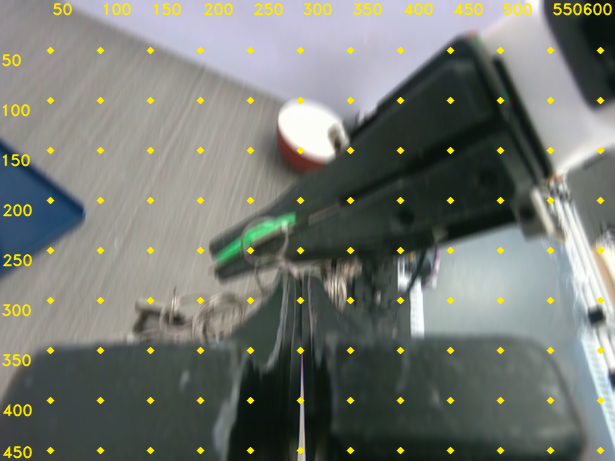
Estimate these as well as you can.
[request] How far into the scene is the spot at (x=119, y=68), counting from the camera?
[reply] 0.565m
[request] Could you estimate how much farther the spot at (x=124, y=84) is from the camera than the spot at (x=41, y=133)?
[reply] 0.092m
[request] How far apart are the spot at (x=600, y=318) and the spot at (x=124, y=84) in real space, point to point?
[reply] 0.898m
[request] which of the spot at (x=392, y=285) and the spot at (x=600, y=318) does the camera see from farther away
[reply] The spot at (x=600, y=318)
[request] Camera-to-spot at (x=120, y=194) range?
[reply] 0.461m
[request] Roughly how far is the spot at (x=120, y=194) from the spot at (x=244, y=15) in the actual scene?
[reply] 0.368m
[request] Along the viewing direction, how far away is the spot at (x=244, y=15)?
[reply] 0.615m
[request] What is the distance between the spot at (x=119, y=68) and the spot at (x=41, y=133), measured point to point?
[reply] 0.170m
